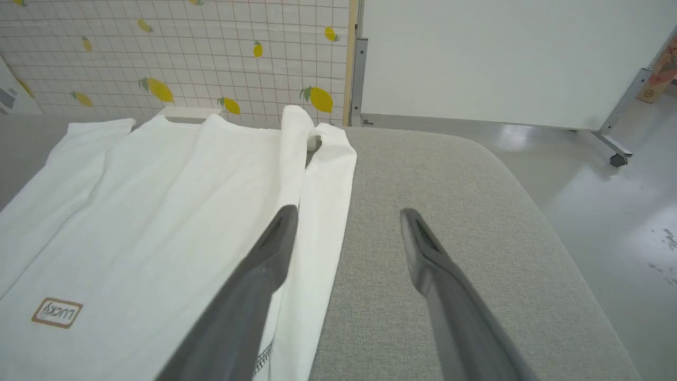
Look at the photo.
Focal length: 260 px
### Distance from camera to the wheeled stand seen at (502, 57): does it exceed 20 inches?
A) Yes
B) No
A

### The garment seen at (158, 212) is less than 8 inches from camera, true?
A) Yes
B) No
B

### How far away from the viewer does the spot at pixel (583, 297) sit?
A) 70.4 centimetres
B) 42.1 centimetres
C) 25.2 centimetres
C

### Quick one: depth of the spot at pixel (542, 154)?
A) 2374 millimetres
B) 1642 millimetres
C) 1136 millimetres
C

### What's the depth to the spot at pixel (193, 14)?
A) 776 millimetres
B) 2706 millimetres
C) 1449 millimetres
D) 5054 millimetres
A

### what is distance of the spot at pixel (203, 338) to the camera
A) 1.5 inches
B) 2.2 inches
B

